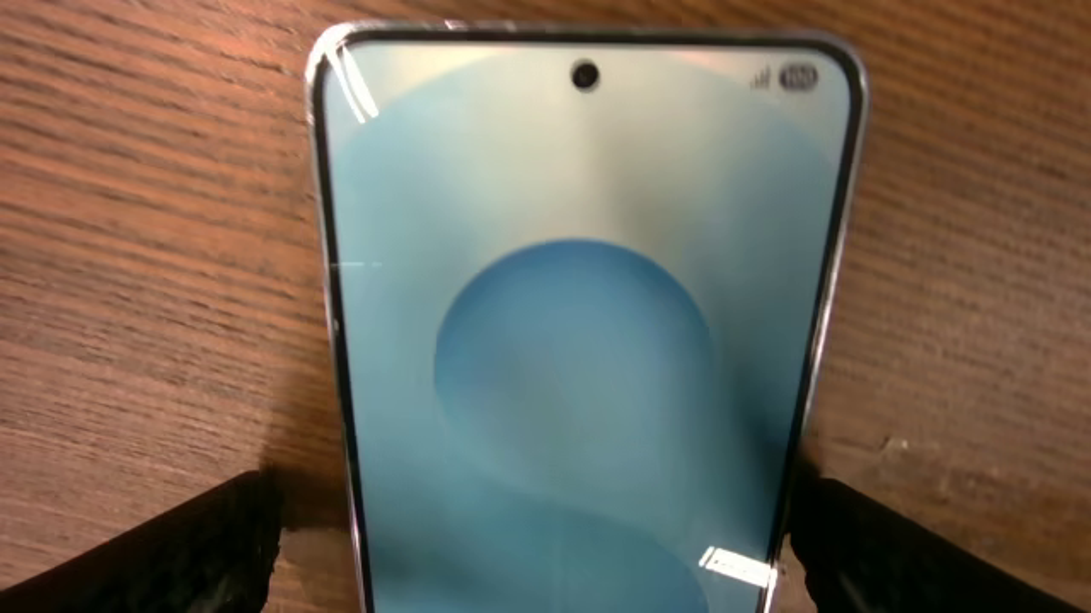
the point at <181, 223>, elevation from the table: 0.00 m
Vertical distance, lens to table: 0.08 m
